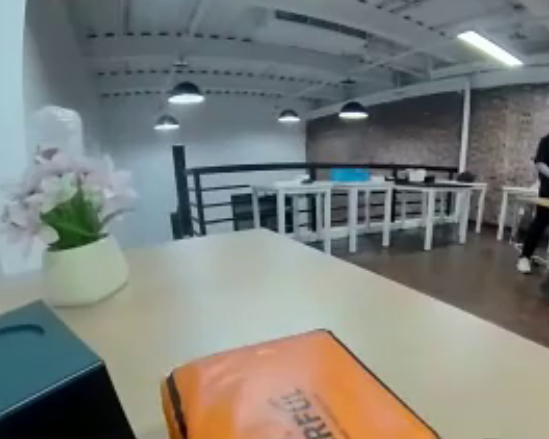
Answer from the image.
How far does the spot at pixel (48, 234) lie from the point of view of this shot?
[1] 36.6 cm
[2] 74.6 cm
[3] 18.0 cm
1
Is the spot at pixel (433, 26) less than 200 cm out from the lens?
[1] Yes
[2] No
2
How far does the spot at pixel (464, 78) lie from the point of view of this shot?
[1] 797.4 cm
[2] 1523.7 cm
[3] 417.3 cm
3
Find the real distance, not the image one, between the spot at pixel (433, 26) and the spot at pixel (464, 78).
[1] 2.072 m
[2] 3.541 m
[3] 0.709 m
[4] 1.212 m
4
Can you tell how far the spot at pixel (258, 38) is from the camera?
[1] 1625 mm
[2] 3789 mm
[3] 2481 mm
2
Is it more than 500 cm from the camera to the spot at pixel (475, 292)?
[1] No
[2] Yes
1
